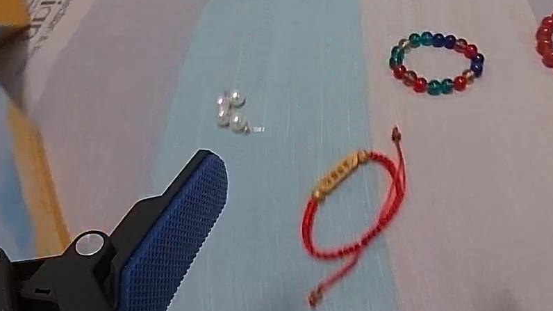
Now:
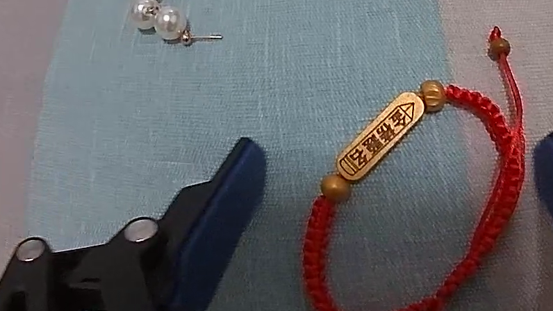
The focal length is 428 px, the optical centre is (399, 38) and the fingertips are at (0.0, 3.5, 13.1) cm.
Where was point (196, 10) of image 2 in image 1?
[250, 116]
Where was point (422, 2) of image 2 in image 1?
[362, 114]
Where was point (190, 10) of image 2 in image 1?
[247, 116]
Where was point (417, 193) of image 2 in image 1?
[354, 199]
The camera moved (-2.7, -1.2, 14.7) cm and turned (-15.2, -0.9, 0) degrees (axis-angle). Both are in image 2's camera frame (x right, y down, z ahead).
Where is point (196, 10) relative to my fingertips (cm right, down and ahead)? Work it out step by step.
Match in image 1: (250, 116)
Lens distortion: noticeable, but triangulation still works here
Corrected for the turn = (250, 116) rotated by (15.2, 0.9, 0) degrees = (259, 1)
Shift in x = 259 - 196 = 63 px
Pixels from centre = 259 - 399 = -140 px
Depth = (focal length · move right - pixels from centre · move ahead) / shift = (428 · (-2.7) - (-140) · 14.7) / 63 = (-1155.6 - (-2058)) / 63 = 902.4 / 63 = 14.3 cm
Right of the camera ≈ -7.4 cm
Down from the camera ≈ -1.0 cm
Offset = (right, down, depth) - fingertips = (-7.4, -1.0, 14.3) - (0.0, 3.5, 13.1) = (-7.4, -4.5, 1.2) cm
Is that point where the fingertips would close? no
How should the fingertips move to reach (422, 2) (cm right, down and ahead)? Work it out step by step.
Match in image 1: (362, 114)
Lens distortion: small
Corrected for the turn = (362, 114) rotated by (15.2, 0.9, 0) degrees = (369, 0)
Shift in x = 369 - 422 = -53 px
Pixels from centre = 369 - 399 = -30 px
Depth = (focal length · move right - pixels from centre · move ahead) / shift = (428 · (-2.7) - (-30) · 14.7) / (-53) = (-1155.6 - (-441)) / (-53) = -714.6 / (-53) = 13.5 cm
Right of the camera = (x - centre x) · depth / focal length = (422 - 399) · 13.5 / 428 = 0.7 cm
Down from the camera = (y - centre y) · depth / focal length = (2 - 38) · 13.5 / 428 = -1.1 cm
Offset = (right, down, depth) - fingertips = (0.7, -1.1, 13.5) - (0.0, 3.5, 13.1) = (0.7, -4.6, 0.4) cm
Is that point where the fingertips would close? no
